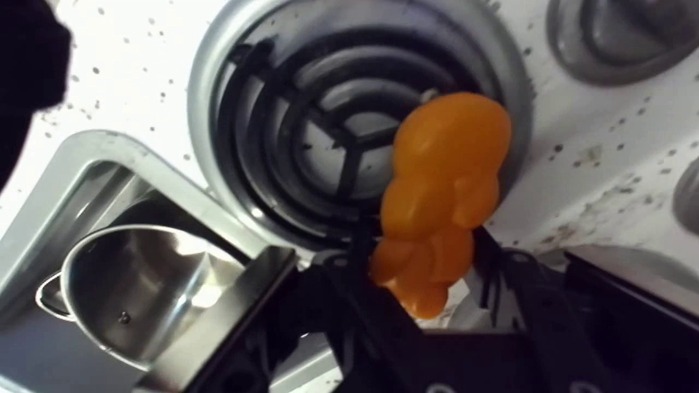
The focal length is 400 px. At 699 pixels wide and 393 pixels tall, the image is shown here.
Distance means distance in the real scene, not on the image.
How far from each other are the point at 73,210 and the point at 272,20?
0.534 feet

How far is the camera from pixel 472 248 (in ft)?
0.475

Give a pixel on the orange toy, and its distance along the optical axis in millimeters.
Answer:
[443,168], 127 millimeters

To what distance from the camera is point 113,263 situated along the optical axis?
25.3 centimetres

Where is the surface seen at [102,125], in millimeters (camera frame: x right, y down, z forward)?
(-120, -35, 193)

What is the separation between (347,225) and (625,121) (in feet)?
0.415

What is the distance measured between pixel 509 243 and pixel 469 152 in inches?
3.79

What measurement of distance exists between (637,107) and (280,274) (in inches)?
6.17

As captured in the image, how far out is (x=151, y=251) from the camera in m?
0.253

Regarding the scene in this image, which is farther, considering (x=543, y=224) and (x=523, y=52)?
(x=543, y=224)

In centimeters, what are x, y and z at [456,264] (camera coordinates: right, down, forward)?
(3.8, 2.4, 14.2)

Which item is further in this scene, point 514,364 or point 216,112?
point 216,112

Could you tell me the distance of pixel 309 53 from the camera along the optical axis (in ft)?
0.512

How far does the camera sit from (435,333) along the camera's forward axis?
90 mm

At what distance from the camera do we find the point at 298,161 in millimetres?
181

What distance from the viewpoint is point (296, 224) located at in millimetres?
192

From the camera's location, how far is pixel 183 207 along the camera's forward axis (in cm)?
21.0

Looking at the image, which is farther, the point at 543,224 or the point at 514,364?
the point at 543,224
